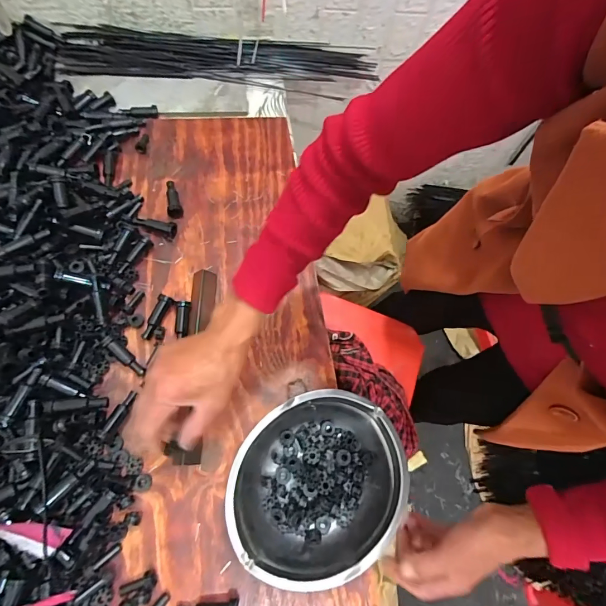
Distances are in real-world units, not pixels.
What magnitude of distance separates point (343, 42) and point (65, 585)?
1.059 meters

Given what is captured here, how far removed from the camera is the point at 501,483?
3.941 feet

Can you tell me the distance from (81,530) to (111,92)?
73.2 cm

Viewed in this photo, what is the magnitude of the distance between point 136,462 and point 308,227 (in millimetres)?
356

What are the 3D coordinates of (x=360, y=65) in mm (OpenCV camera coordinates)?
(132, -545, 853)

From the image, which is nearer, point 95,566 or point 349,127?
point 349,127

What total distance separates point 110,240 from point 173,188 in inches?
5.27

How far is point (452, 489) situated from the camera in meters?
1.213

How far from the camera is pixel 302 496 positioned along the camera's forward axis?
0.453m

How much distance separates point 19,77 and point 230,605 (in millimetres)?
871

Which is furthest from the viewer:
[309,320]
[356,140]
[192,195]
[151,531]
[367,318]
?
[367,318]

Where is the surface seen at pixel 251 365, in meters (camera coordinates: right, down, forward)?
(-0.072, 0.088, 0.523)

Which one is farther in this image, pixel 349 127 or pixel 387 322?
pixel 387 322

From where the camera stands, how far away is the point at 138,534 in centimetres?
43.6

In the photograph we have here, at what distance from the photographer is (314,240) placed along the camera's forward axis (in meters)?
0.353

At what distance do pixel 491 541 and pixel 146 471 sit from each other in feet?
1.275

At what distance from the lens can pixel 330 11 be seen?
0.790 m

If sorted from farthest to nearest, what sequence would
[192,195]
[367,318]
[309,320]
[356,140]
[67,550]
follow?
[367,318] → [192,195] → [309,320] → [67,550] → [356,140]

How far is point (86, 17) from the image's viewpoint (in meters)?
0.730

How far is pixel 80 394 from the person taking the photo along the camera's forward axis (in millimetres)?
464

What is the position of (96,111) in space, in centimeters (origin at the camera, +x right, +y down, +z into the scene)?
(-37.3, -34.6, 67.1)

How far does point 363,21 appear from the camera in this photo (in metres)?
0.816

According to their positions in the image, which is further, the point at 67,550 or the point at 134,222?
the point at 134,222
